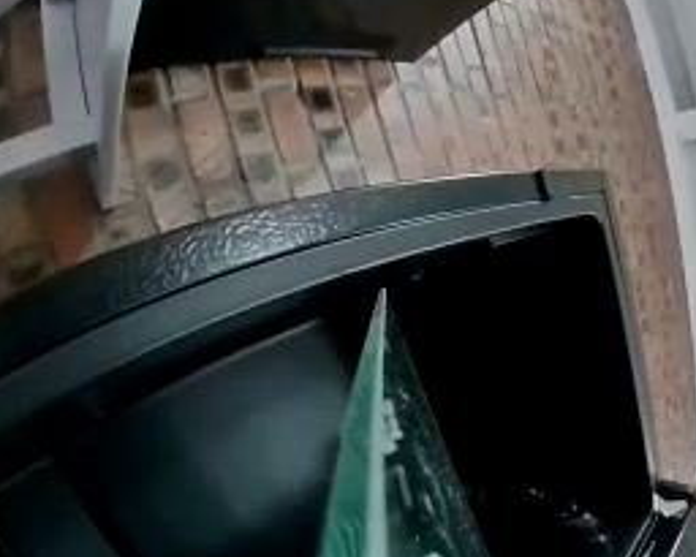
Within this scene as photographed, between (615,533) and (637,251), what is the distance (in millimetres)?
1098

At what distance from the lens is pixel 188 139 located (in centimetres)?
57.3

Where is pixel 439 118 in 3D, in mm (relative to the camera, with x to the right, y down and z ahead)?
(148, -298, 776)

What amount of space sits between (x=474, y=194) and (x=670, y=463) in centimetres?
156.5

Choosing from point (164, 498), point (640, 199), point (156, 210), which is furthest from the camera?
point (640, 199)

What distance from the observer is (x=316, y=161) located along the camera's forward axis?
649 mm

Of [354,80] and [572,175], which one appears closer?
[572,175]

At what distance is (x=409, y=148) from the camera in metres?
0.73

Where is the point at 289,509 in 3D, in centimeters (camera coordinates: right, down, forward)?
(-8.2, 25.2, 43.9)

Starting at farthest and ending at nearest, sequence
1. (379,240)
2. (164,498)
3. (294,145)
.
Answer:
(294,145), (164,498), (379,240)

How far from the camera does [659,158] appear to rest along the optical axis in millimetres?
1286

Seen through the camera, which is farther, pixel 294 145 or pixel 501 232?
pixel 294 145

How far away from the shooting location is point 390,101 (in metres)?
0.73

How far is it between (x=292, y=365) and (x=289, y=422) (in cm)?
6.5

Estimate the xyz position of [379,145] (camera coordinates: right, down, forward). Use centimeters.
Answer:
(4.2, -21.4, 70.4)

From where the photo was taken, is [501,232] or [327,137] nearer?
[501,232]

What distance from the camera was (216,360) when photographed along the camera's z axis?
449 millimetres

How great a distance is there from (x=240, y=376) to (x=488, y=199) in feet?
1.09

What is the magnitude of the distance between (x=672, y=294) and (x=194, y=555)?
5.245 ft

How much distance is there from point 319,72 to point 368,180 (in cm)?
18.6

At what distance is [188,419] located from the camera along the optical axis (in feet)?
1.39

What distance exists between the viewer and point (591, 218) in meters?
0.30

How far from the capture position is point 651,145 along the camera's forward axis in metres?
1.26
